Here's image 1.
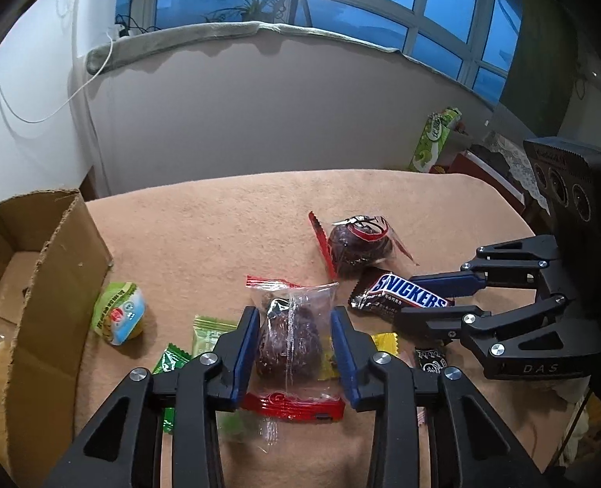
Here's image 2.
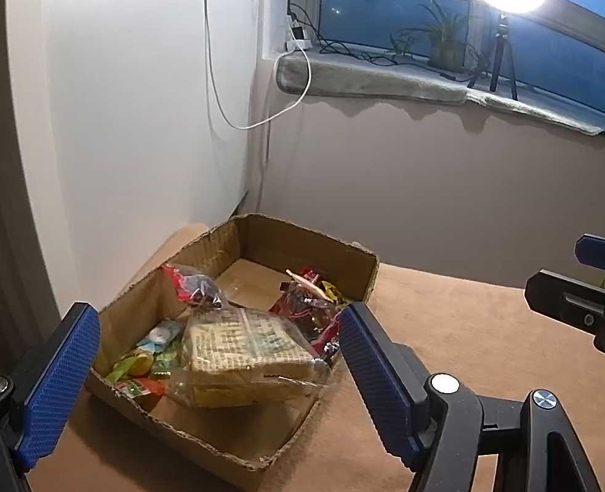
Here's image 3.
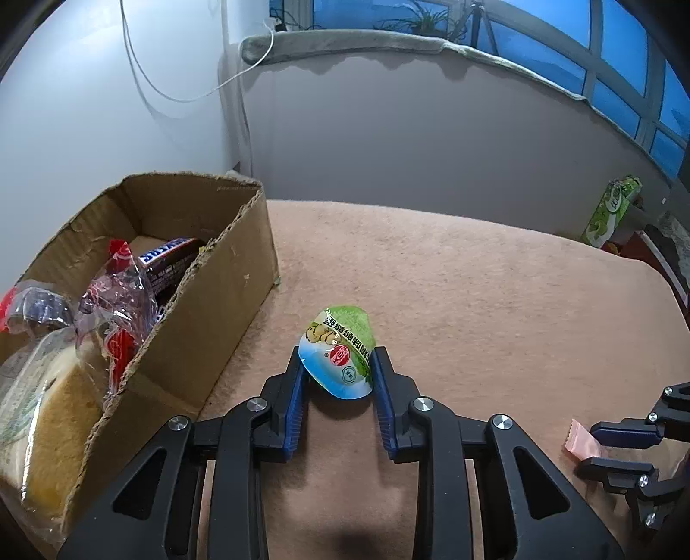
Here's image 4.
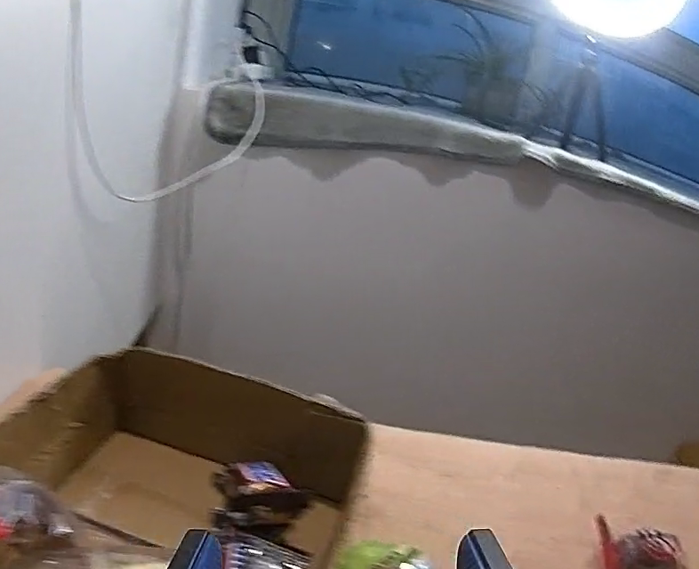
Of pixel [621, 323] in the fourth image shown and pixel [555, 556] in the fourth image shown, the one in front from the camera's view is pixel [555, 556] in the fourth image shown.
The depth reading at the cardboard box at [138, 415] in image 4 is 317 mm.
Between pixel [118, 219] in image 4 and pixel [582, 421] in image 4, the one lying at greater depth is pixel [582, 421] in image 4.
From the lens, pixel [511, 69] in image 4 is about 1235 mm away.
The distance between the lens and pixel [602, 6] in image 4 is 693 mm.
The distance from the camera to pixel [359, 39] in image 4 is 1333 mm.
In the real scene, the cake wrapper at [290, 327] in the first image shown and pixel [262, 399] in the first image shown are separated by 40 mm, point to point.
